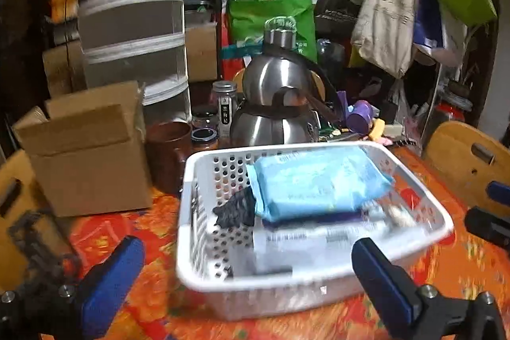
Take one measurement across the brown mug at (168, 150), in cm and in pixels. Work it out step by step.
Real size ~ 13.7 cm
Edges: (168, 122), (169, 193)
Size in pixels = sqrt((169 - 168)**2 + (193 - 122)**2) = 71 px
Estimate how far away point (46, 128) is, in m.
0.272
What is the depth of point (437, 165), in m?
0.651
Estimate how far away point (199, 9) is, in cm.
71.8
